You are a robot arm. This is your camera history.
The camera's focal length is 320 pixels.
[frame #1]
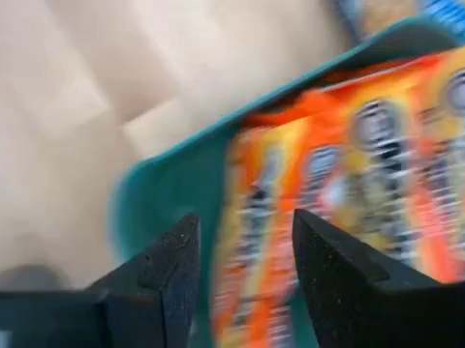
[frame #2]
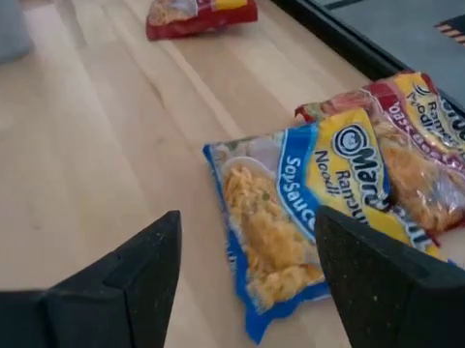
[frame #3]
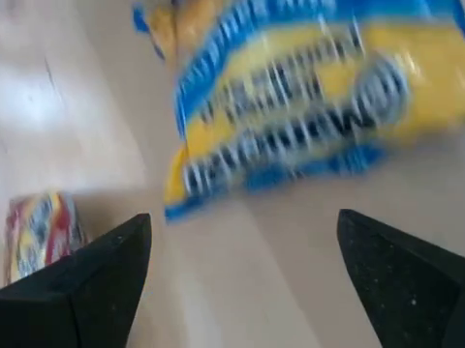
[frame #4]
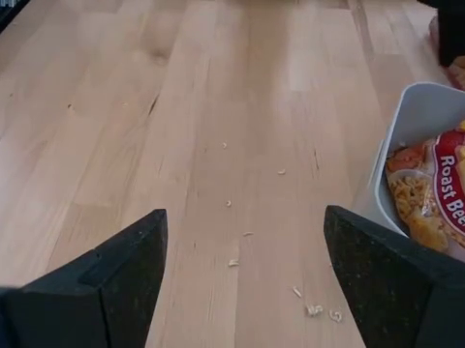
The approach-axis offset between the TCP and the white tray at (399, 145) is 6.3 in.
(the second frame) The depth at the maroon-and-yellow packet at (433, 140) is 8.5 in.
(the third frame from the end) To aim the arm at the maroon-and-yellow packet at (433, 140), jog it 5.5 in to the right and 0.0 in up.
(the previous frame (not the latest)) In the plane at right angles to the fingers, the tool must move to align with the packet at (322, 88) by 1.0 in to the right and 1.8 in up.
